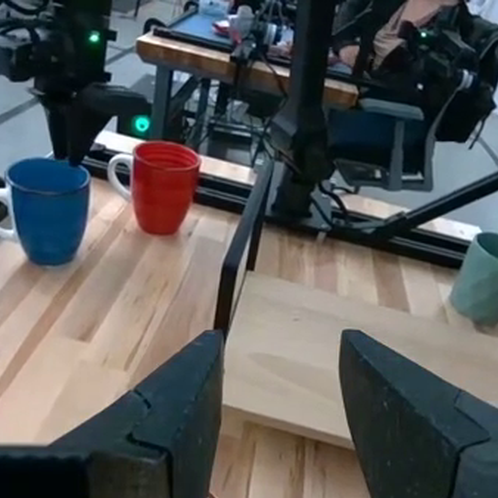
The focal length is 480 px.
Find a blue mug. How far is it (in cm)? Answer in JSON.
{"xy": [43, 196], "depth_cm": 49.0}
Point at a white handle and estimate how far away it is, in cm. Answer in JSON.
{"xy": [0, 196], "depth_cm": 50.9}
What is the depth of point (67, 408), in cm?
40.9
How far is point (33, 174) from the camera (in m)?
0.54
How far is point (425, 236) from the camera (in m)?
0.78
